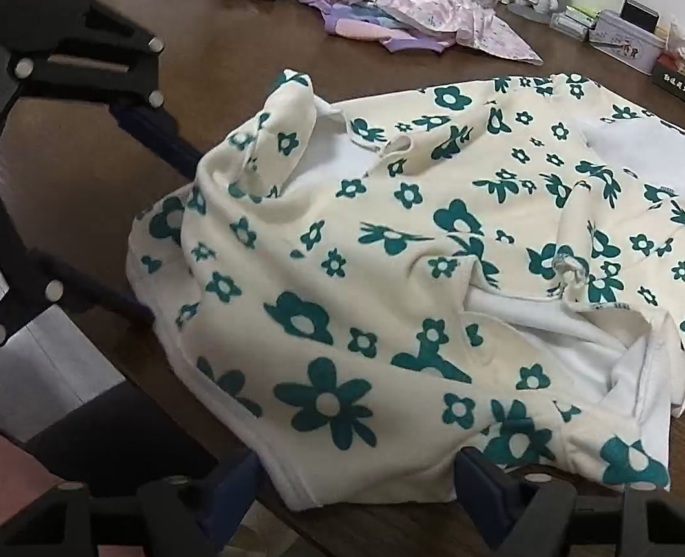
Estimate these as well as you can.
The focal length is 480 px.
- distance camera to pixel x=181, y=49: 41.4 centimetres
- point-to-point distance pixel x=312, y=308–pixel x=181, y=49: 36.0 centimetres
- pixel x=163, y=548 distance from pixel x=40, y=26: 18.8 centimetres
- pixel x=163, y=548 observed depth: 6.2 centimetres
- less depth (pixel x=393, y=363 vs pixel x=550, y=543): pixel x=550, y=543
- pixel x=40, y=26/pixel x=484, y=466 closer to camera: pixel x=484, y=466
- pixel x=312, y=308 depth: 18.4 centimetres
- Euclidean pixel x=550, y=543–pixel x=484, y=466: 4.8 centimetres
